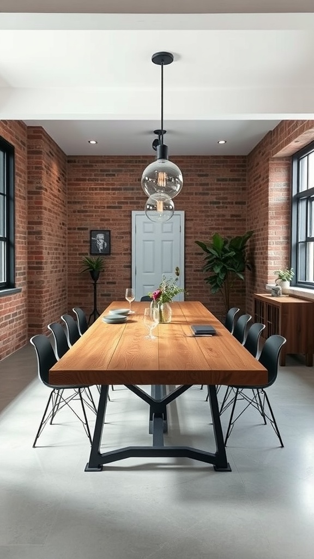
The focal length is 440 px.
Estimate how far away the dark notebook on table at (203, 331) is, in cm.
307.2
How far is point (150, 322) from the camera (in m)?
2.99
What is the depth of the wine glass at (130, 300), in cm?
405.1
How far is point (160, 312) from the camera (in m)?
3.61
